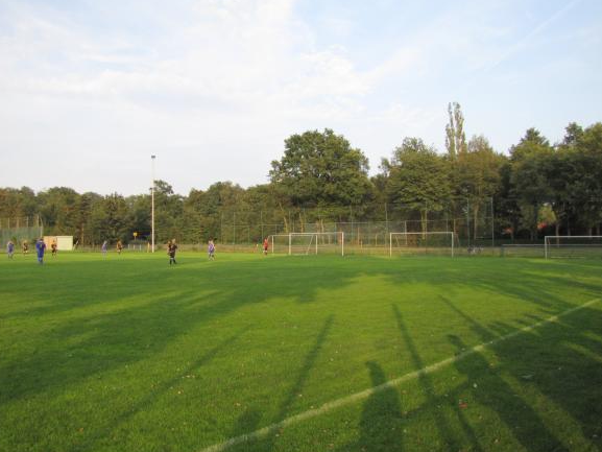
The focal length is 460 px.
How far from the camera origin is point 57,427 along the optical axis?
441 cm

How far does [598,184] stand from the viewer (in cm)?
4674

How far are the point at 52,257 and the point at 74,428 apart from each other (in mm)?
43966

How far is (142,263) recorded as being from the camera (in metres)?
30.9

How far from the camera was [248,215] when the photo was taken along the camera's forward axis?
55915 millimetres

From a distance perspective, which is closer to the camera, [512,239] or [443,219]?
[443,219]

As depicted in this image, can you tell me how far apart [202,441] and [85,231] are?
78072mm

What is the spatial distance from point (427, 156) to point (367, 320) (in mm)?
53454

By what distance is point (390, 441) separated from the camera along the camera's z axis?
413 cm

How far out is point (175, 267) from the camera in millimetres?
26711

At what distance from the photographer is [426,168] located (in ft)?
193

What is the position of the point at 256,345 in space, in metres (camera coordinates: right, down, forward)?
(-0.74, 1.96, 7.61)

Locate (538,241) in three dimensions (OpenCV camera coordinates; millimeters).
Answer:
(27195, 1792, 53240)

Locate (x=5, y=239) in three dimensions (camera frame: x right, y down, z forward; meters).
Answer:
(-46.73, 2.15, 72.83)

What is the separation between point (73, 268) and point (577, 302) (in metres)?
24.0

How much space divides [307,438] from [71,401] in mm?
2748

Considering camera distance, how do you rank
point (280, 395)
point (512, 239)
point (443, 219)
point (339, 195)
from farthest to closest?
point (339, 195)
point (512, 239)
point (443, 219)
point (280, 395)

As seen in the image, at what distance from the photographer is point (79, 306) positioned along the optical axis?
11659 millimetres

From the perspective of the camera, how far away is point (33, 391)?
5.37 m

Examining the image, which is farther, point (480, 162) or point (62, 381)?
point (480, 162)

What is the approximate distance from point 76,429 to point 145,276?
55.5 feet

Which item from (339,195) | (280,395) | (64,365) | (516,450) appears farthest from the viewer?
(339,195)
